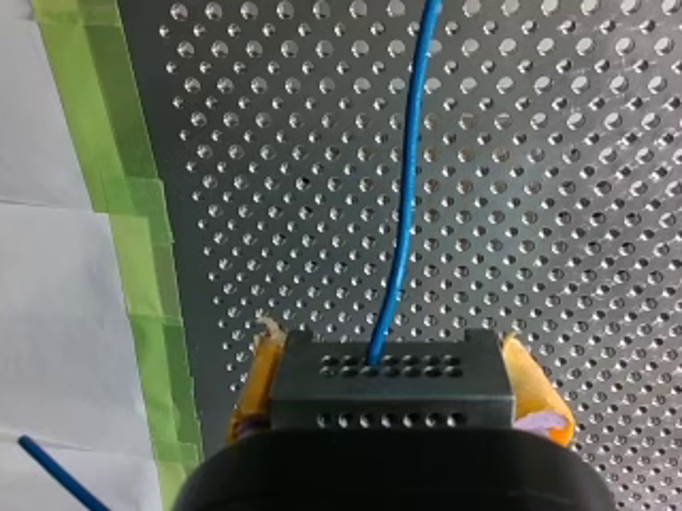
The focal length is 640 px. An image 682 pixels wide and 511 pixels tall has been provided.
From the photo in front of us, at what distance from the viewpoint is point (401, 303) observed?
434 mm

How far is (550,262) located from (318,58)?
189mm

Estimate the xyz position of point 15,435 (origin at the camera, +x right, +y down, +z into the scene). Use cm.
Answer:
(-28.8, 16.0, 58.6)

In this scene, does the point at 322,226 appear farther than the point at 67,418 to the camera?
No

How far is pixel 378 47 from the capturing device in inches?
13.99

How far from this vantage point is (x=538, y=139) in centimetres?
36.5

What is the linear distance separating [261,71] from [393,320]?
7.27 inches

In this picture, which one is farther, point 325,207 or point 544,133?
point 325,207

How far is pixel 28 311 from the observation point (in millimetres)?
502

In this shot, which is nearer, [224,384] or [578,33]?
[578,33]

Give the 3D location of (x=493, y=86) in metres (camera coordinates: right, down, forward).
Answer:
(0.085, -0.094, 0.355)

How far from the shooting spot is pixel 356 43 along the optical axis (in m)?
0.356

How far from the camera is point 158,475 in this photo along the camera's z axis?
1.852 feet

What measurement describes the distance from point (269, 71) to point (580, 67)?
172 millimetres

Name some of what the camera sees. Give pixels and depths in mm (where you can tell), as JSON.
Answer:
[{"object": "blue cable", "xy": [406, 179]}, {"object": "perforated counter", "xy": [653, 160], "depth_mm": 359}, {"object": "black connector", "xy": [391, 382]}]

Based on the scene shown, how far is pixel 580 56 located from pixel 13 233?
0.386 metres

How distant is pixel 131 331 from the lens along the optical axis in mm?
488

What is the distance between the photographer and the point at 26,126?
0.416 metres
